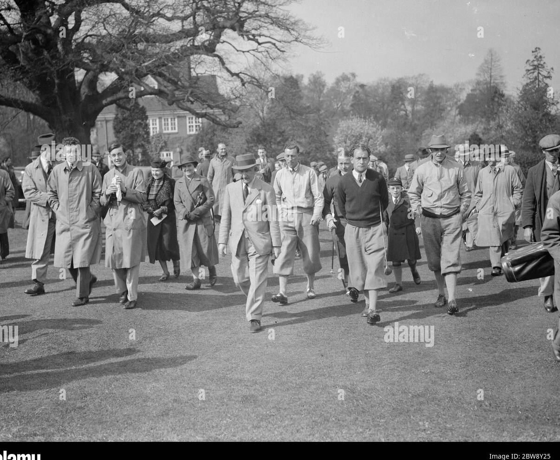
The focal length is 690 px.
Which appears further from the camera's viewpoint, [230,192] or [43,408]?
[230,192]

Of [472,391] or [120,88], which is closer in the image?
[472,391]

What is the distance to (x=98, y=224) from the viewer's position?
960cm

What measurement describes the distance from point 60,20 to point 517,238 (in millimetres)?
18427

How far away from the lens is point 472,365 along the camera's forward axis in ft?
21.0

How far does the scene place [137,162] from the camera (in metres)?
57.3

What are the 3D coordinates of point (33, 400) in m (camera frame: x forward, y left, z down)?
(5.63, 2.02, 1.40)

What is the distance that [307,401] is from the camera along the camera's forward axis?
17.9 feet

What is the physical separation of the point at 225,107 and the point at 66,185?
19551mm

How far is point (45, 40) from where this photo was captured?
26253 millimetres

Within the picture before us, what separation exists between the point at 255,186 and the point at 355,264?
1576 millimetres

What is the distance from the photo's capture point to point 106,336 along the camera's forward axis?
780 centimetres

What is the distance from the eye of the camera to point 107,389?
19.2 ft

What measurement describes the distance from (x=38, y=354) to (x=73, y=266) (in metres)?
2.44

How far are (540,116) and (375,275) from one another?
21.0 m

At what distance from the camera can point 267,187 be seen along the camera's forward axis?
8.50 meters

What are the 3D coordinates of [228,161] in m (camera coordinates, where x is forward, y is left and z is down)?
(15.68, 1.17, -1.55)

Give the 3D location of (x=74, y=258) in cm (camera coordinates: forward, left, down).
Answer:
(938, 280, 39)

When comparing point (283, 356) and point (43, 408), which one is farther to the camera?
point (283, 356)

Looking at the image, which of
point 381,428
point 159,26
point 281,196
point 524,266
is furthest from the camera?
point 159,26

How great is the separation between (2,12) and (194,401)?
78.8ft

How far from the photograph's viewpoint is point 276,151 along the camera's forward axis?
4051 cm

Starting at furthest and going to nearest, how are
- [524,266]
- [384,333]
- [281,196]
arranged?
[281,196] > [384,333] > [524,266]
